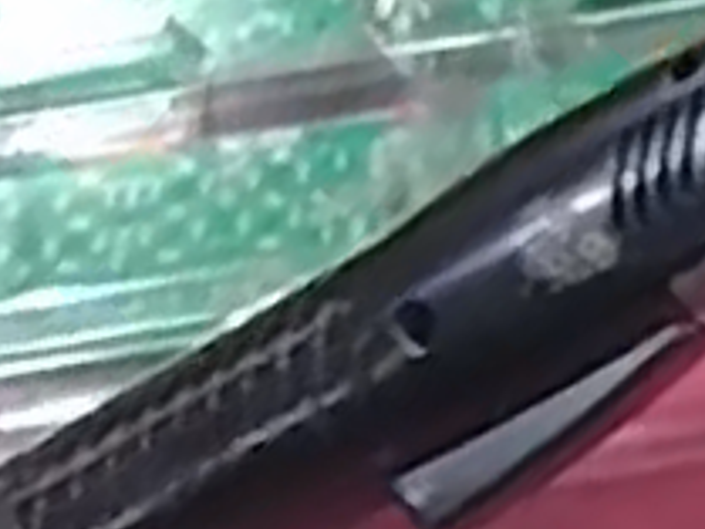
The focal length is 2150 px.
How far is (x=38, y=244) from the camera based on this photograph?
0.415m

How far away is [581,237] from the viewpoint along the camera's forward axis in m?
0.302

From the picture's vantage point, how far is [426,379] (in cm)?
31.7

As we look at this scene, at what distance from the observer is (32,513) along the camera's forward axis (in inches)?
13.57

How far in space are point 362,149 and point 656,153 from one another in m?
0.123

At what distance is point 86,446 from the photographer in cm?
34.1

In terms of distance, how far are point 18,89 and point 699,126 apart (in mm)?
170

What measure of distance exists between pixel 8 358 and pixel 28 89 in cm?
5.9

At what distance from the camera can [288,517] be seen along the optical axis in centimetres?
33.1

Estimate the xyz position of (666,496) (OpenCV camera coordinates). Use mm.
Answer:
(56, 41, 378)

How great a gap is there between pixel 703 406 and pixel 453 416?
0.080 metres

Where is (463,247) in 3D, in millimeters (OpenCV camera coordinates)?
(16, -2, 315)

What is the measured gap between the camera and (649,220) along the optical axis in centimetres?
29.9

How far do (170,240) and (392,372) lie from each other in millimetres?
107

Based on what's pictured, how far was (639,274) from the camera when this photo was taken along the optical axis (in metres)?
0.299

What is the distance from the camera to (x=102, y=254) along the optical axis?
418mm

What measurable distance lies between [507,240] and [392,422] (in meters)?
0.033

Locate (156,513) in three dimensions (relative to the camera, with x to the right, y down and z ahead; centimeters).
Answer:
(-3.1, 3.9, 34.0)
